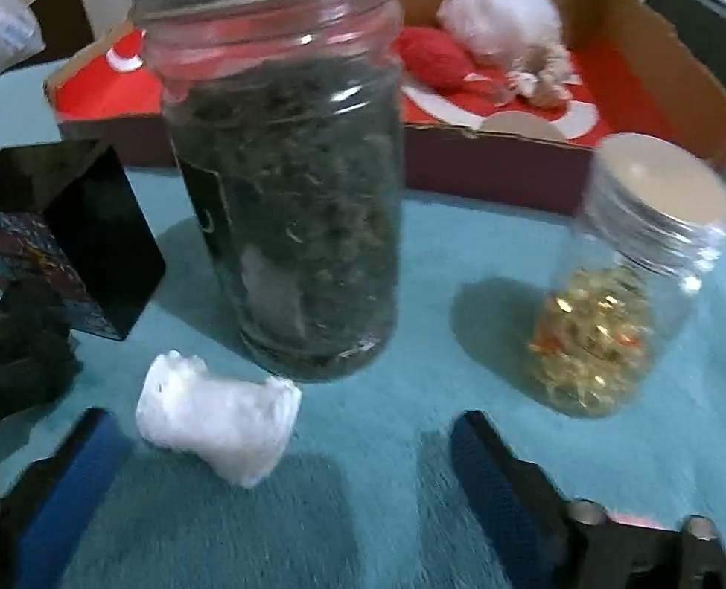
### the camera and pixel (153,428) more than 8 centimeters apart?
Yes.

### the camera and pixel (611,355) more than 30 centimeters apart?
No.

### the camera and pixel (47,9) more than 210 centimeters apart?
No.

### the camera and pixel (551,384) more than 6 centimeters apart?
Yes.

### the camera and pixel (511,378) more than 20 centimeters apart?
No.

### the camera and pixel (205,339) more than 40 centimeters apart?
No.

